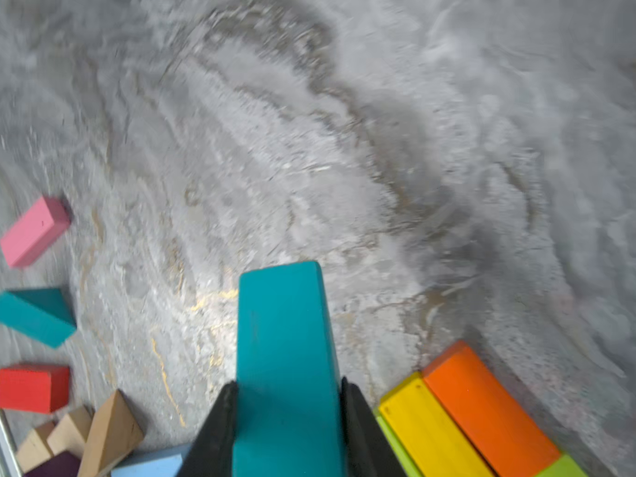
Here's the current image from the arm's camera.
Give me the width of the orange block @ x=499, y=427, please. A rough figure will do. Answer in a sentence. Measured across, the orange block @ x=499, y=427 comes to 0.03 m.
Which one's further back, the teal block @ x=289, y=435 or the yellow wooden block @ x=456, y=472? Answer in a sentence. In this photo, of the teal block @ x=289, y=435 and the yellow wooden block @ x=456, y=472, the more distant one is the yellow wooden block.
